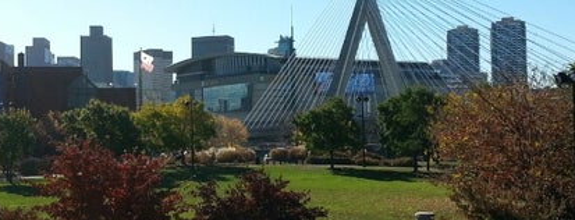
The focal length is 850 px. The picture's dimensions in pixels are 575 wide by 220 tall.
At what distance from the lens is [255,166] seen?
5860 centimetres

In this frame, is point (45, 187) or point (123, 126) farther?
point (123, 126)

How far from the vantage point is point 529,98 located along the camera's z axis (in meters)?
26.3

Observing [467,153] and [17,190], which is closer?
[467,153]

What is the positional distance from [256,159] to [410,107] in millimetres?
18198

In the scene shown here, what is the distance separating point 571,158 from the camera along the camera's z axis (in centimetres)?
2390

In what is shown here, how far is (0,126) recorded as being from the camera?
2064 inches

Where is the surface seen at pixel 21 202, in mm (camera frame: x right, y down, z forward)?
(-11817, 4121, 37490)

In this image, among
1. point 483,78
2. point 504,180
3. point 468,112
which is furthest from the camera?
point 483,78

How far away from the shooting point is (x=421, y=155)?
191 ft

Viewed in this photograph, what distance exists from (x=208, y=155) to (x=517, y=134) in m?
43.2

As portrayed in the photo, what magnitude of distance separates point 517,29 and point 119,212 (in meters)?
57.6

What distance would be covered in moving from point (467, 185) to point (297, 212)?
10.9 feet

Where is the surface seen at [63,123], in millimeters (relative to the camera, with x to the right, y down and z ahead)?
(-16587, 985, 62503)

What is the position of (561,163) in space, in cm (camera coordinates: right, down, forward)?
(738, 144, 2351)

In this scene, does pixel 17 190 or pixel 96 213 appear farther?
pixel 17 190

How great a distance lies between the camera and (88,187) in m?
14.5

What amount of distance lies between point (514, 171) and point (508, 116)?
2968 mm

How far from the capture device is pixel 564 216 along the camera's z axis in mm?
16162

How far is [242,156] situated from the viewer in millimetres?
67102

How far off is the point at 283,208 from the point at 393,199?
2079 centimetres

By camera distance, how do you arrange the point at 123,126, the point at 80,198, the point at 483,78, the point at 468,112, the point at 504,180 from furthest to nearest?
the point at 123,126
the point at 483,78
the point at 468,112
the point at 504,180
the point at 80,198

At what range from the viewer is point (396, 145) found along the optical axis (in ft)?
180
